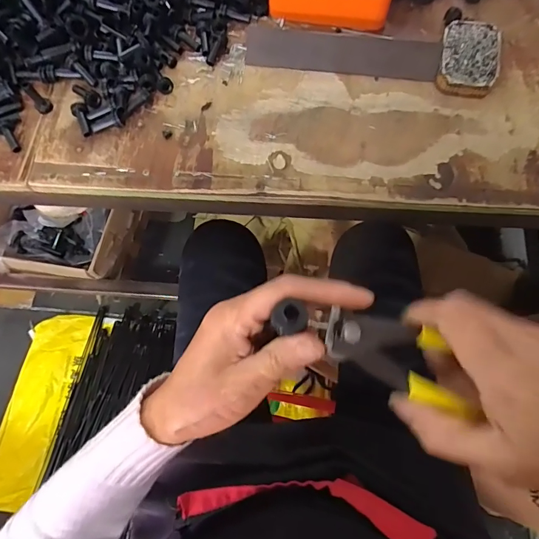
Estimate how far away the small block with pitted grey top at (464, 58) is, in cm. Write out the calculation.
Endpoints: (468, 20), (468, 96)
Real span: about 8.4 cm
Apparent span = 96 - 20 = 76 px
Focal length: about 390 px
Depth = focal length * real span / apparent span = 390 * 8.4 / 76 = 43.1 cm
